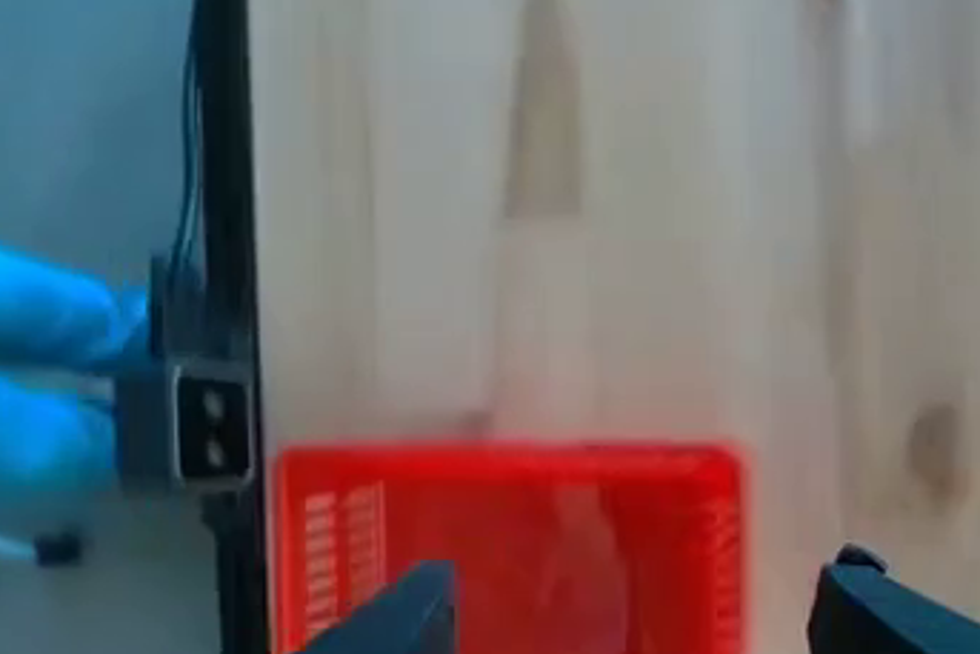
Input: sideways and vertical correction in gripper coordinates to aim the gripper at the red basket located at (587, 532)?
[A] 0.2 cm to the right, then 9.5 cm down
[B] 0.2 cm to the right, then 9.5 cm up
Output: A
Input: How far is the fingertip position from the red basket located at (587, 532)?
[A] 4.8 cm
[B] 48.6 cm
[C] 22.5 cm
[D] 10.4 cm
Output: C
